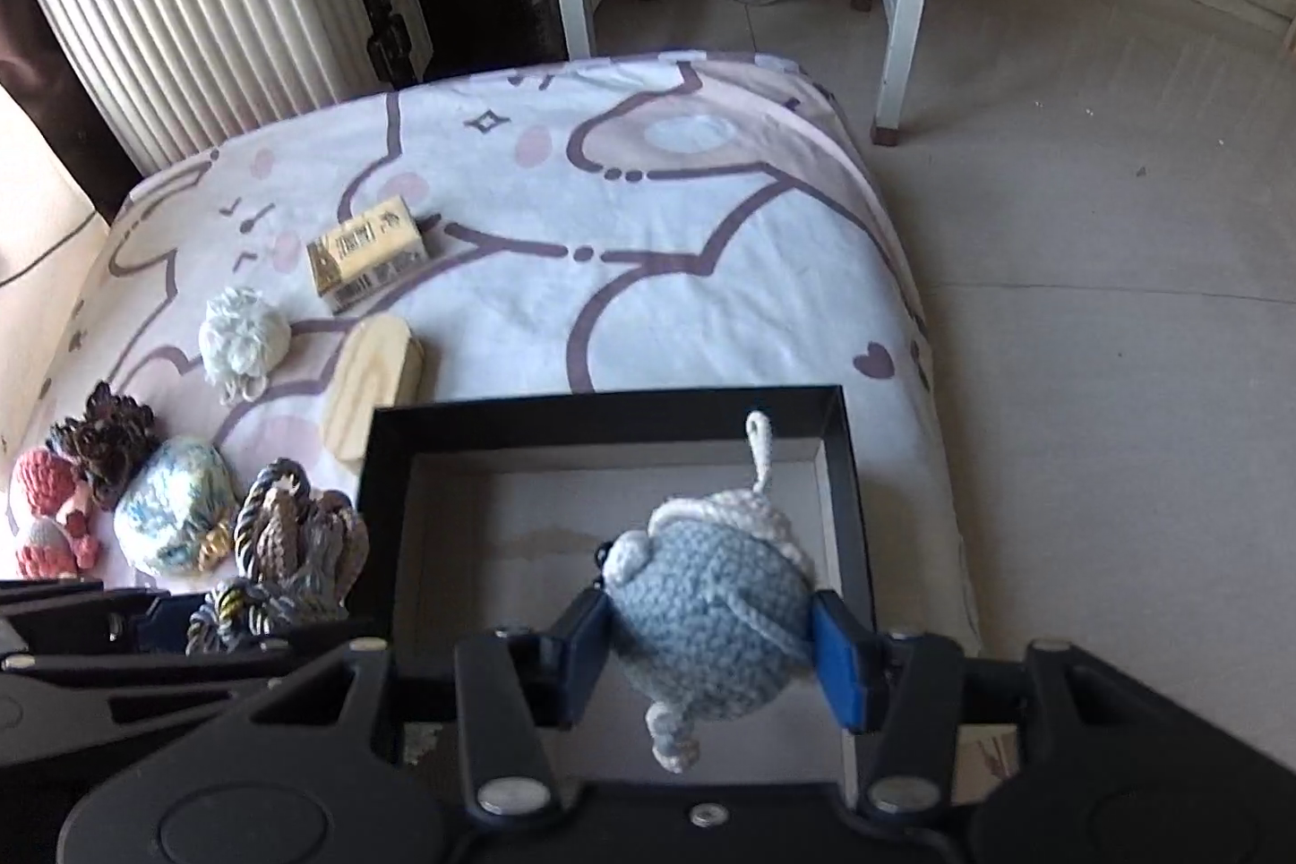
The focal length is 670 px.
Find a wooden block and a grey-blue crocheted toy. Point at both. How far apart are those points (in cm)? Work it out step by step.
Wooden block: at (379, 363), depth ~ 32.9 cm
Grey-blue crocheted toy: at (712, 588), depth ~ 12.7 cm
Gap across the image ~ 19.4 cm
Depth gap = 32.9 - 12.7 = 20.2 cm
Distance = sqrt(gap across the image**2 + depth gap**2) = sqrt(19.4**2 + 20.2**2) = 28.0 cm
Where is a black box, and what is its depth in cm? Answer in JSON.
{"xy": [488, 508], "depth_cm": 31.0}
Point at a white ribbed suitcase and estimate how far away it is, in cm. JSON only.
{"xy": [215, 11], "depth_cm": 38.6}
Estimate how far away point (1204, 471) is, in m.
0.504
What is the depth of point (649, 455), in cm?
31.0
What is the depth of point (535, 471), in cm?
31.8
